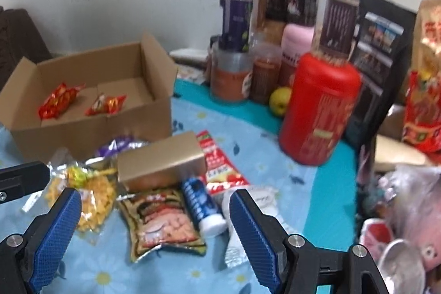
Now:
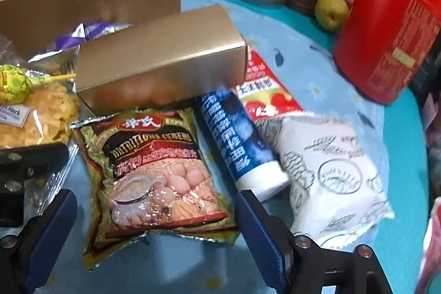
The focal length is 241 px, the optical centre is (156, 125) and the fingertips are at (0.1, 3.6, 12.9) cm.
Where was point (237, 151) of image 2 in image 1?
[197, 210]
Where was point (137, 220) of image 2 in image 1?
[156, 239]
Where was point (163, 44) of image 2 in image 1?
[162, 156]
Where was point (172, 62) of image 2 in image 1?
[168, 167]
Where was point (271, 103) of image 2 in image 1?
[227, 181]
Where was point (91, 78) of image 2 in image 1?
[127, 175]
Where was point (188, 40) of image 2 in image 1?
[175, 154]
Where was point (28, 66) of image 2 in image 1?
[85, 166]
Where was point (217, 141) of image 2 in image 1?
[189, 205]
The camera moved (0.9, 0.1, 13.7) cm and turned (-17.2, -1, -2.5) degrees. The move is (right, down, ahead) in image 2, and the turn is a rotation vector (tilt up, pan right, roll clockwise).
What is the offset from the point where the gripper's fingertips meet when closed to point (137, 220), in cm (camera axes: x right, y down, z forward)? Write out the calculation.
In image 1: (156, 239)
Lens distortion: too large to triangulate
Depth ≈ 9.7 cm
Right of the camera ≈ -0.8 cm
Down from the camera ≈ 4.0 cm
Offset = (right, down, depth) - fingertips = (-0.8, 4.0, 9.7) - (0.1, 3.6, 12.9) = (-0.9, 0.4, -3.2) cm
Would the fingertips close on that exact spot? maybe
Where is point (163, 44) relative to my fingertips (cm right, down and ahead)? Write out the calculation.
In image 1: (162, 156)
Lens distortion: too large to triangulate
Depth ≈ 12.5 cm
Right of the camera ≈ 0.4 cm
Down from the camera ≈ -4.4 cm
Offset = (right, down, depth) - fingertips = (0.4, -4.4, 12.5) - (0.1, 3.6, 12.9) = (0.3, -8.0, -0.4) cm
Would the fingertips close on that exact spot? no
